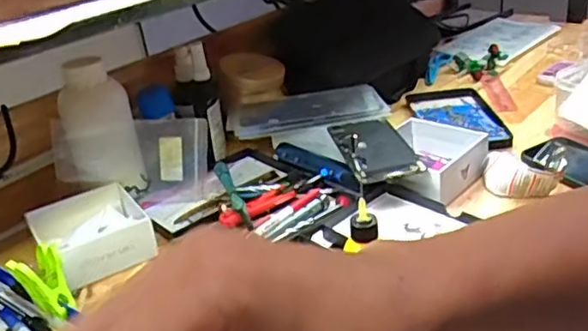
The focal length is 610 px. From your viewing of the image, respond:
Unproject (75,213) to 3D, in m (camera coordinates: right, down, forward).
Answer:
(-0.227, 0.050, 0.635)

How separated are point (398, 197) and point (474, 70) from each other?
0.361 m

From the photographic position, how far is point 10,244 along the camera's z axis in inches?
26.03

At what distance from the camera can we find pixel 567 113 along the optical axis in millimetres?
695

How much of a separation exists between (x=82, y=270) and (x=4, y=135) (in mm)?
167

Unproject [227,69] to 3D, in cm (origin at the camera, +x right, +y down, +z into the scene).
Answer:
(-8.6, -12.4, 78.8)

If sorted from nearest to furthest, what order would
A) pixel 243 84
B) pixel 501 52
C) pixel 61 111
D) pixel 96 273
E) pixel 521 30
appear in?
pixel 96 273, pixel 61 111, pixel 243 84, pixel 501 52, pixel 521 30

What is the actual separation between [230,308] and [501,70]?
32.23 inches

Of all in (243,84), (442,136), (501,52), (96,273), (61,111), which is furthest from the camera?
(501,52)

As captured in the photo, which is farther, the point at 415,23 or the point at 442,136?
the point at 415,23

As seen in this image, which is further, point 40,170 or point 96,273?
point 40,170

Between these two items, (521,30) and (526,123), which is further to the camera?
(521,30)

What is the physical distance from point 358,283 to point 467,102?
66.5cm

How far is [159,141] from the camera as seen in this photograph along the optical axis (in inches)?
25.65

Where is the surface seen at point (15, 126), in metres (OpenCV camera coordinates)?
(-0.288, -0.040, 0.634)

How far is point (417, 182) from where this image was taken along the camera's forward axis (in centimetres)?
62.1

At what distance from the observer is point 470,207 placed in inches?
25.40

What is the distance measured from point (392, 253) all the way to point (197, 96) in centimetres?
54.2

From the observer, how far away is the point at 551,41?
38.62 inches

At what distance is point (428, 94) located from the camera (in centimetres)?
86.0

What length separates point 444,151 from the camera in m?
0.700

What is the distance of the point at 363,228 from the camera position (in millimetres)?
457

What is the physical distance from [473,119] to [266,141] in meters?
0.265
